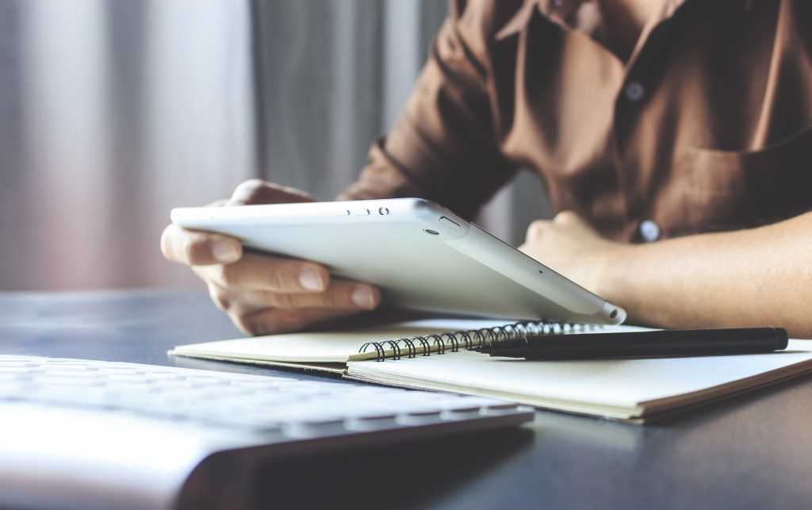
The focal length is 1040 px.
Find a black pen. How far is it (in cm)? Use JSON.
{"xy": [639, 344], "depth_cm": 44.2}
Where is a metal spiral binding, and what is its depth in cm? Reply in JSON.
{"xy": [470, 338], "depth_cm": 48.2}
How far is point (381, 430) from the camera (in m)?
0.323
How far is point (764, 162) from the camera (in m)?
0.704
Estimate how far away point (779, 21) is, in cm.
69.9
